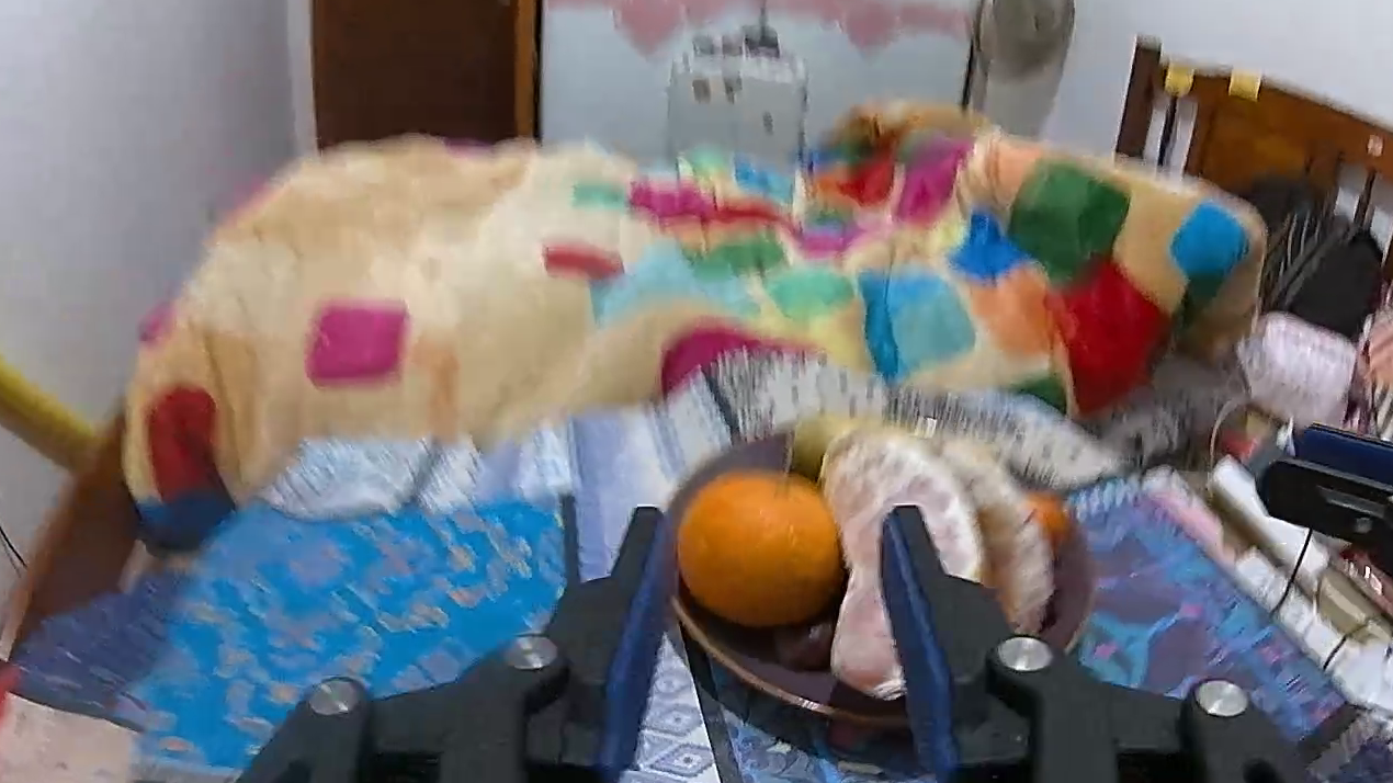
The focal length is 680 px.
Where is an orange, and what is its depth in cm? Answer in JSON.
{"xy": [756, 546], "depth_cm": 23.3}
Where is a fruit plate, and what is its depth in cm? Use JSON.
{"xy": [744, 650], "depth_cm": 23.4}
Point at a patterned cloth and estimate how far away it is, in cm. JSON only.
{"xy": [403, 288], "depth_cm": 53.7}
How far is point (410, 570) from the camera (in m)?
0.265
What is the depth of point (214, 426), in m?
0.443
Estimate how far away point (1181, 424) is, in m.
0.693
